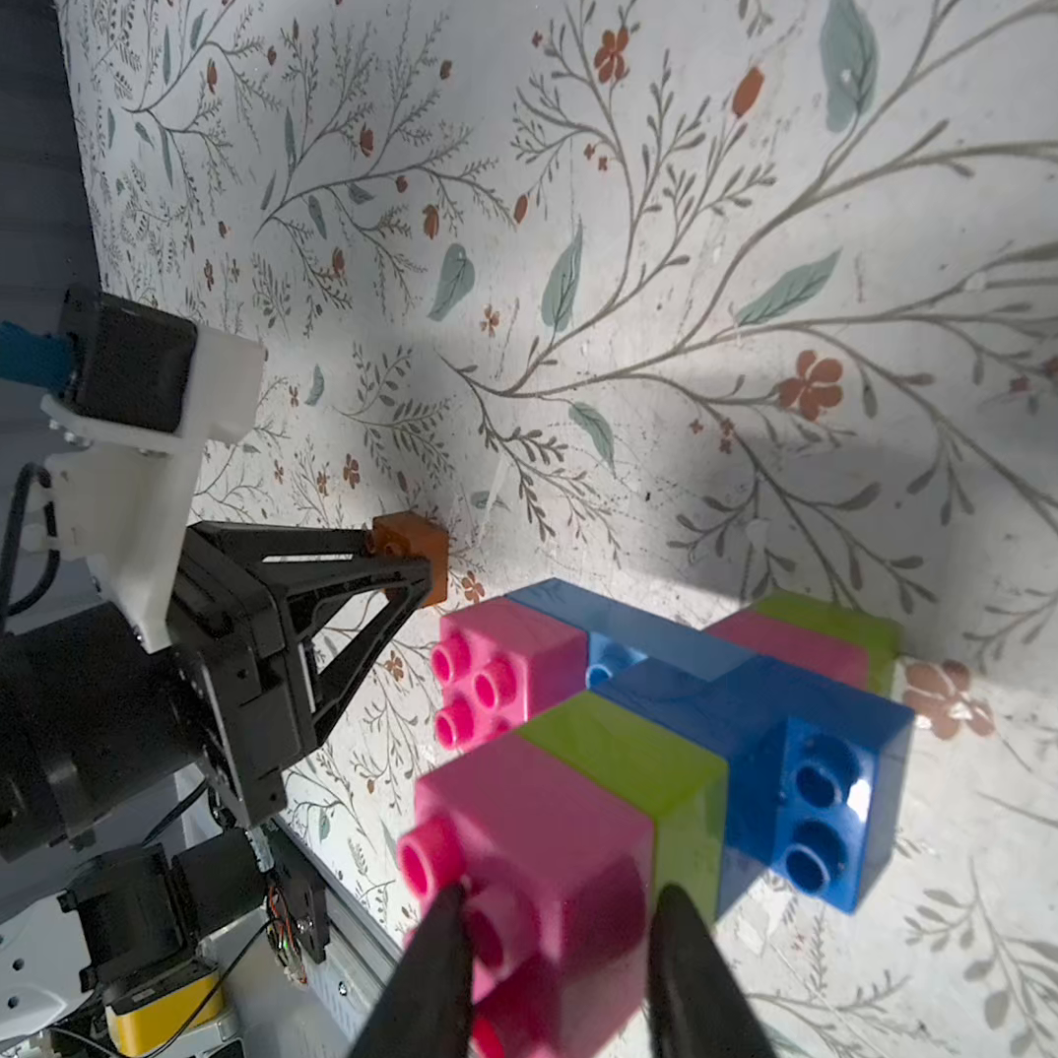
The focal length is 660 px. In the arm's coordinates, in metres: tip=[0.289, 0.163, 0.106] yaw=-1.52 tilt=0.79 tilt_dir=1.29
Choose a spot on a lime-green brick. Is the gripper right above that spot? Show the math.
Lime-green brick: pixel (654, 770)
Going straight down, the gripper lands at: (575, 920)
Offset right in the picture ≈ 0.001 m
Offset up in the picture ≈ 0.016 m
Picture right, in the arm's axes = (cos(yaw), sin(yaw)) = (cos(-1.52), sin(-1.52)) = (0.051, -0.999)
Picture up, in the arm's axes = (-sin(yaw), cos(yaw)) = (0.999, 0.051)
Move = offset right × picture right + offset up × picture up = 0.001 × (0.051, -0.999) + 0.016 × (0.999, 0.051) = (0.016, 0.000) m
New position = tip + move = (0.289, 0.163) + (0.016, 0.000) = (0.305, 0.163) m
Distance to move = √(0.016² + 0.000²) = 0.016 m
Lined up (within 0.02 m)? 0.016 < 0.02, so yes
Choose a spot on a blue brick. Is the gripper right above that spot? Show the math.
Blue brick: pixel (812, 742)
Going straight down, the gripper lands at: (575, 920)
Offset right in the picture ≈ 0.013 m
Offset up in the picture ≈ 0.013 m
Picture right, in the arm's axes = (cos(yaw), sin(yaw)) = (cos(-1.52), sin(-1.52)) = (0.051, -0.999)
Picture up, in the arm's axes = (-sin(yaw), cos(yaw)) = (0.999, 0.051)
Move = offset right × picture right + offset up × picture up = 0.013 × (0.051, -0.999) + 0.013 × (0.999, 0.051) = (0.014, -0.012) m
New position = tip + move = (0.289, 0.163) + (0.014, -0.012) = (0.303, 0.151) m
Distance to move = √(0.014² + (-0.012)²) = 0.018 m
Lined up (within 0.02 m)? 0.018 < 0.02, so yes
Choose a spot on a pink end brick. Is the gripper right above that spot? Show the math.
Pink end brick: pixel (523, 832)
Going straight down, the gripper lands at: (575, 920)
Offset right in the picture ≈ -0.004 m
Offset up in the picture ≈ 0.015 m
Picture right, in the arm's axes = (cos(yaw), sin(yaw)) = (cos(-1.52), sin(-1.52)) = (0.051, -0.999)
Picture up, in the arm's axes = (-sin(yaw), cos(yaw)) = (0.999, 0.051)
Move = offset right × picture right + offset up × picture up = -0.004 × (0.051, -0.999) + 0.015 × (0.999, 0.051) = (0.015, 0.005) m
New position = tip + move = (0.289, 0.163) + (0.015, 0.005) = (0.304, 0.168) m
Distance to move = √(0.015² + 0.005²) = 0.016 m
Lined up (within 0.02 m)? 0.016 < 0.02, so yes
